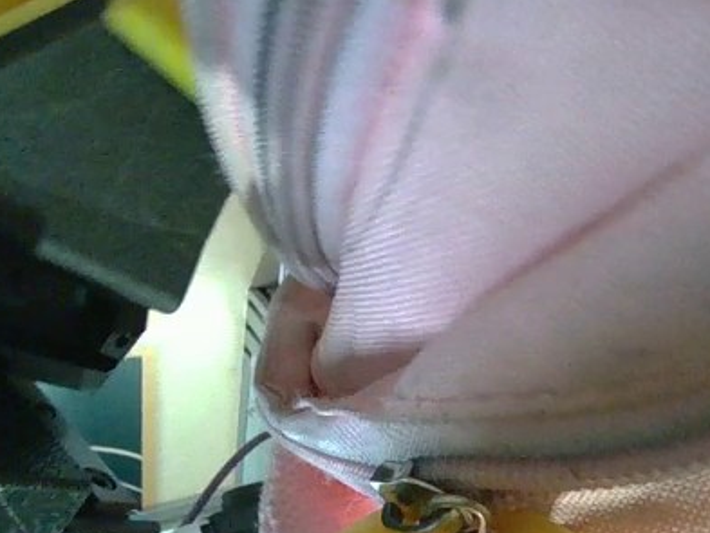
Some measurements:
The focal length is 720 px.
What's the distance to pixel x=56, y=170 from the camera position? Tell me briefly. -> Pixel x=56, y=170 has a depth from the camera of 4.1 inches.
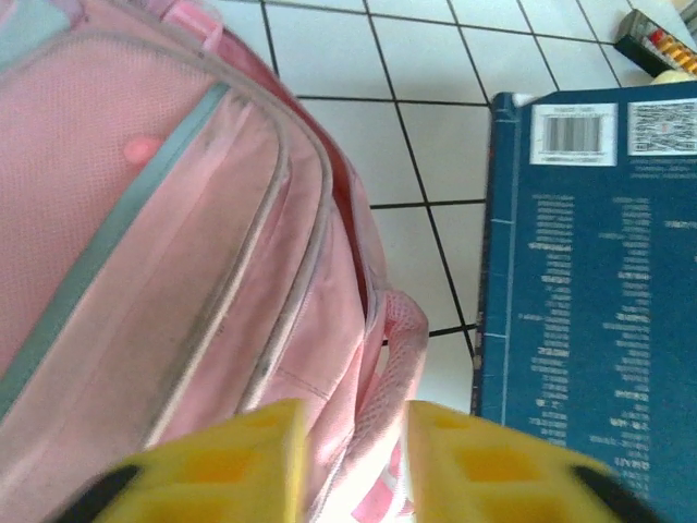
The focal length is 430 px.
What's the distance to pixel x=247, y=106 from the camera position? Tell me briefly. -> Pixel x=247, y=106 has a depth from the camera of 9.1 inches.
